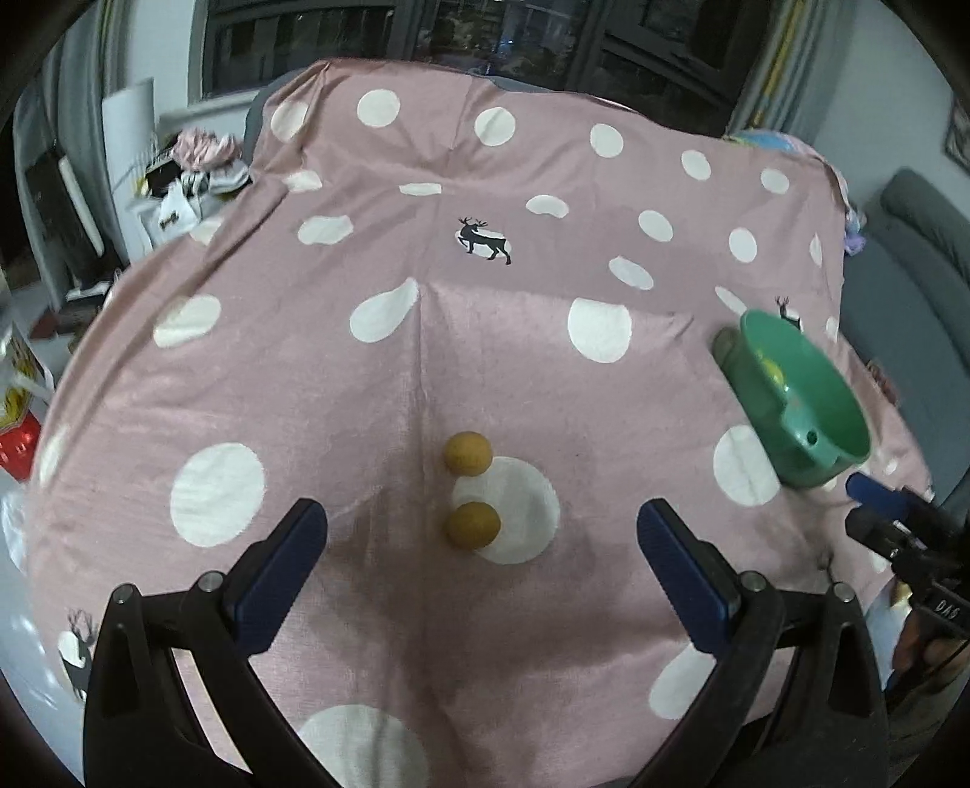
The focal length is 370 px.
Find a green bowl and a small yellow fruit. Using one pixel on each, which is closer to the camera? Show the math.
Green bowl: at (796, 428), depth ≈ 21.5 cm
Small yellow fruit: at (473, 526), depth ≈ 18.6 cm
Compare the depths: 18.6 < 21.5
Closer: small yellow fruit
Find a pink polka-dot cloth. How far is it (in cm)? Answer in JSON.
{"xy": [442, 253], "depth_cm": 37.1}
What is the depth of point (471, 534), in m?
0.18
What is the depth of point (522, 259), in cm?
41.1
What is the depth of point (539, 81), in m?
0.93
